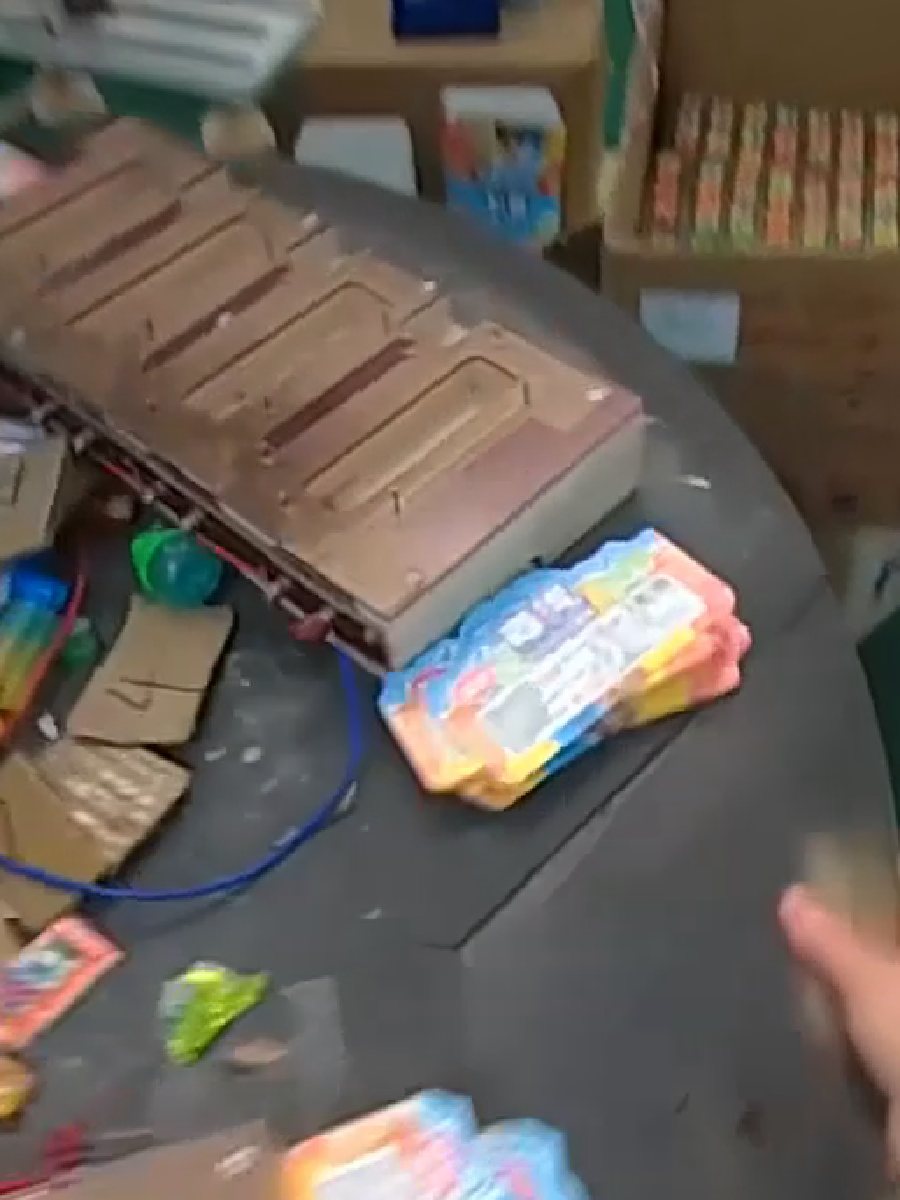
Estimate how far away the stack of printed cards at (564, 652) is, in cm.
55.5
